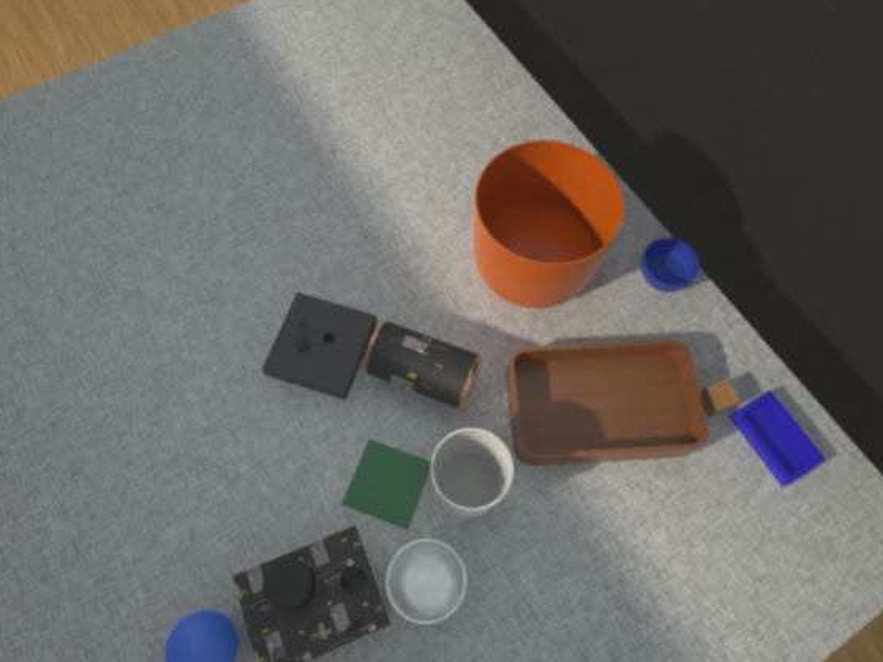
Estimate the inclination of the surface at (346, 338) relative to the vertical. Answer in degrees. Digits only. 90
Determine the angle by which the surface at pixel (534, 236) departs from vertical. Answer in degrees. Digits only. 90
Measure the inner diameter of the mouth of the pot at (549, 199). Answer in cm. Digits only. 16.5
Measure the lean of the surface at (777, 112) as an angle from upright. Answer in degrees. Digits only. 0
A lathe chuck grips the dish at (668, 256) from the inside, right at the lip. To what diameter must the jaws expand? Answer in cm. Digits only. 6.4
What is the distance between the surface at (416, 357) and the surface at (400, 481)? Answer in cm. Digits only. 13.8
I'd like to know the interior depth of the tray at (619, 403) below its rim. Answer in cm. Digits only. 3.2
